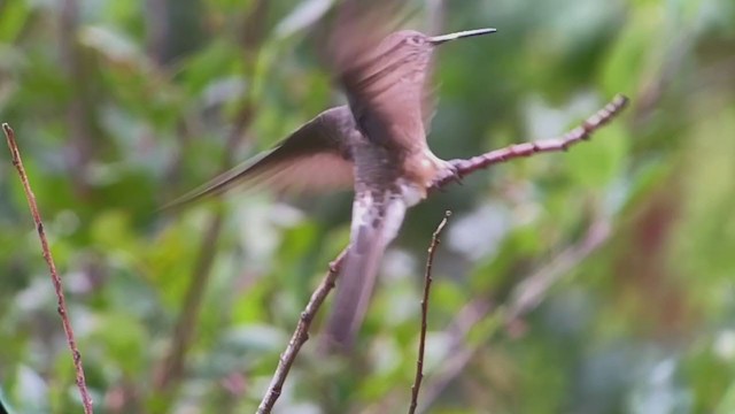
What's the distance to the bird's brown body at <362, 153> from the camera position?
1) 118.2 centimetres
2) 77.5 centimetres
1)
